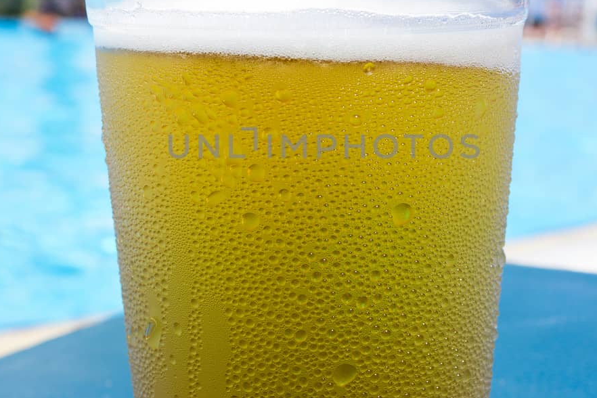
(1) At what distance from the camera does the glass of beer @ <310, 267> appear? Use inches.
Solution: about 10.6 in
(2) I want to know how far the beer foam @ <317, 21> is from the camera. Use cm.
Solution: about 26.8 cm
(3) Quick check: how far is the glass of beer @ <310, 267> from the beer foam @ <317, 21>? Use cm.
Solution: about 4.3 cm
